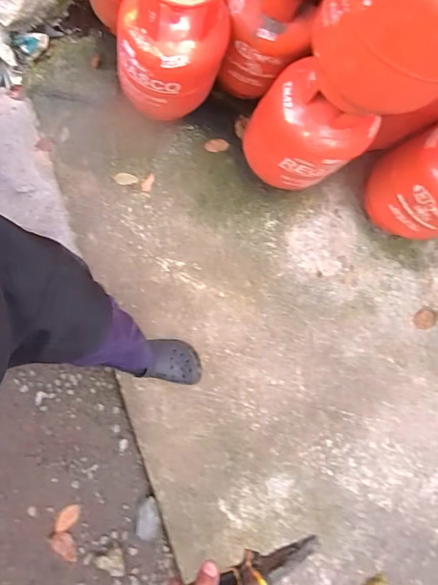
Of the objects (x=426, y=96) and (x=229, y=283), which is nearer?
(x=426, y=96)

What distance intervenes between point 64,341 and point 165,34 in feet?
2.758

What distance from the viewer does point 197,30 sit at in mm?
1068

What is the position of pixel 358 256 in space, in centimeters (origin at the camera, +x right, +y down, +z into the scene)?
(44.1, -14.4, 150.1)

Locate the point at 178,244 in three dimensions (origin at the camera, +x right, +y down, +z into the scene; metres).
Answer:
(-0.140, -0.168, 1.373)

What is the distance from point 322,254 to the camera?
4.846 feet

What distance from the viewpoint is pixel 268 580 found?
0.491 meters

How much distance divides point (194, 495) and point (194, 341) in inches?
16.43

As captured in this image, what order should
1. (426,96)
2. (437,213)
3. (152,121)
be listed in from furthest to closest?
1. (152,121)
2. (437,213)
3. (426,96)

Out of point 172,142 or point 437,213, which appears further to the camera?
point 172,142

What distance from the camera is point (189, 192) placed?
1.390 meters

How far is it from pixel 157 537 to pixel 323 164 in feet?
3.695

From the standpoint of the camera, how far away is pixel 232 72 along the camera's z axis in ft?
4.073

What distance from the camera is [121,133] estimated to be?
52.73 inches

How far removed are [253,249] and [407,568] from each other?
0.983m

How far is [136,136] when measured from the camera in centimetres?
135.0

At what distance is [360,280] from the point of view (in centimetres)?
149.9

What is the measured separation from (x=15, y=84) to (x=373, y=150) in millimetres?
1192

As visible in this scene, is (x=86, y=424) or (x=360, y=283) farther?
(x=360, y=283)

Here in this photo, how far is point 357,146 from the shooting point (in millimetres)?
1119

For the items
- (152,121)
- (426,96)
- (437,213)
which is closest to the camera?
(426,96)

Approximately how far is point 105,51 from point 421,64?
1.046 meters

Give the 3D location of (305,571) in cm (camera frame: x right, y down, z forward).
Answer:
(21.7, 73.9, 140.4)
